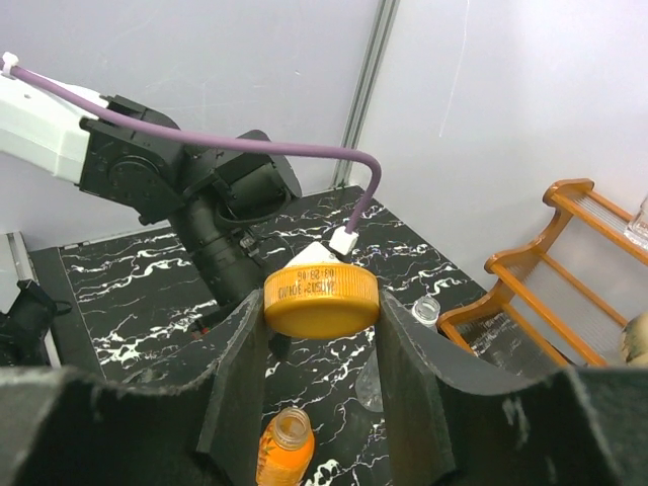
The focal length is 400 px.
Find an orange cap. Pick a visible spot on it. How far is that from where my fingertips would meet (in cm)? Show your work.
Where the fingertips would meet: at (323, 299), depth ~ 14.9 cm
Orange cap: at (320, 301), depth ~ 11.9 cm
Forward = object depth - fingertip depth = 11.9 - 14.9 = -3.0 cm
Right of the fingertips ~ 0.0 cm
Down from the fingertips ~ -0.3 cm
Straight-line distance = sqrt(forward**2 + right**2 + down**2) = sqrt((-3.0)**2 + 0.0**2 + (-0.3)**2) = 3.0 cm
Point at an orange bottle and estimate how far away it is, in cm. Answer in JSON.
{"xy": [287, 444], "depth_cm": 40.7}
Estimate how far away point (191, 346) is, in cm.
9.2
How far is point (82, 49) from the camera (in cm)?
58.1
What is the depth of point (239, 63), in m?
0.74
